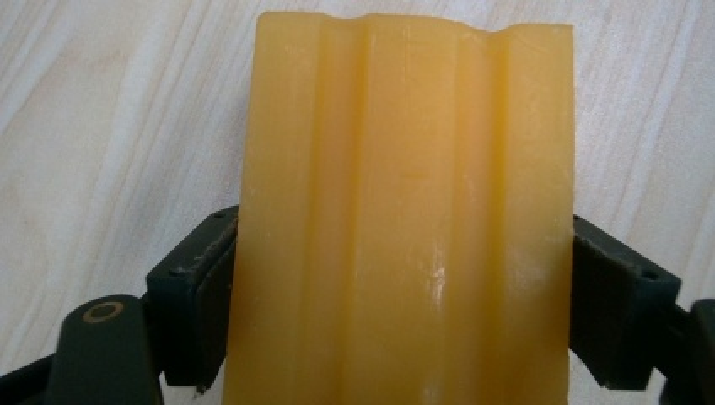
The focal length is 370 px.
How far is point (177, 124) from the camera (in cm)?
11.2
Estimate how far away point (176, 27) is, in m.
0.11
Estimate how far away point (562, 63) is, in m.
0.08
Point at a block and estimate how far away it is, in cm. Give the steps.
Pixel: (405, 220)
Opposite edges: (239, 207), (571, 218)
Apparent size = sqrt((571 - 239)**2 + (218 - 207)**2) = 332 px
Physical size ~ 6.2 cm
Distance = focal length * physical size / apparent size = 370 * 6.2 / 332 = 6.9 cm
